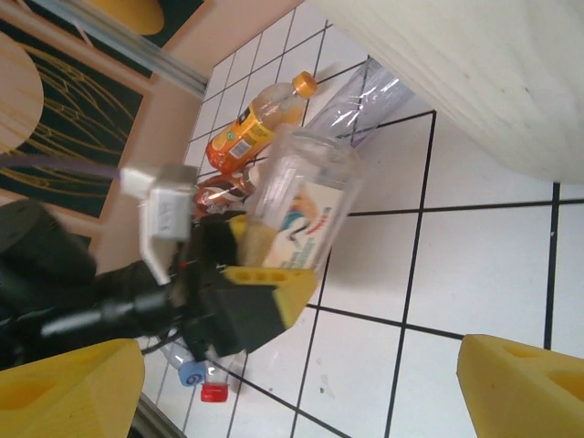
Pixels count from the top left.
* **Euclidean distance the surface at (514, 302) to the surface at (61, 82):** 87 cm
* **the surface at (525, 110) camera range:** 16 cm
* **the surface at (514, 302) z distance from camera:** 24 cm
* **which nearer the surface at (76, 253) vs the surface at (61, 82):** the surface at (76, 253)
